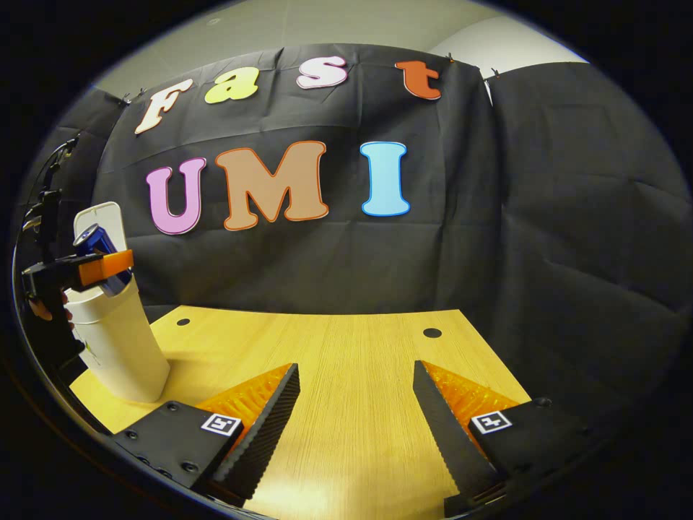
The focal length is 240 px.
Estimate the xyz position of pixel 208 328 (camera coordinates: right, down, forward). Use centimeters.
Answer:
(-41.4, 22.1, 59.4)

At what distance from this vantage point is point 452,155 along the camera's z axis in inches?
27.00

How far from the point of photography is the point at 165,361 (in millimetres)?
374

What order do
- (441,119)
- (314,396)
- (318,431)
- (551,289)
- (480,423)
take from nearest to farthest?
(480,423), (318,431), (314,396), (551,289), (441,119)

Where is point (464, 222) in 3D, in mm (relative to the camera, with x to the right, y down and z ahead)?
(392, -153, 720)

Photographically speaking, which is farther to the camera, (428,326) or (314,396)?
(428,326)

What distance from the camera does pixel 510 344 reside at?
65.9 centimetres

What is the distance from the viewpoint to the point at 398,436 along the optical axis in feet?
0.82

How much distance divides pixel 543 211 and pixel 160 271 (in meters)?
1.39

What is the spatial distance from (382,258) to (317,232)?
220 mm

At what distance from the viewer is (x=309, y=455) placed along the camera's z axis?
0.21 m

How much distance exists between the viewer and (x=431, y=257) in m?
0.73

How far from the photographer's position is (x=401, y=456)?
0.686 feet

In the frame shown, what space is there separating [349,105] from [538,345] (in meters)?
1.10

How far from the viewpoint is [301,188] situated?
0.68 metres

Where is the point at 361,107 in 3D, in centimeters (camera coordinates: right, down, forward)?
(4.7, -59.3, 65.3)

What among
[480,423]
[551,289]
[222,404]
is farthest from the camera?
[551,289]

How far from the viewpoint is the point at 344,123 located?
2.147 feet

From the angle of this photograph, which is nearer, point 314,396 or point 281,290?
point 314,396

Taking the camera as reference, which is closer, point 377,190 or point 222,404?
point 222,404

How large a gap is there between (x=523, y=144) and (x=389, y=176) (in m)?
0.56

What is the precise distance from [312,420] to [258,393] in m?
0.28

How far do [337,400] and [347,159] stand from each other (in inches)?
27.65
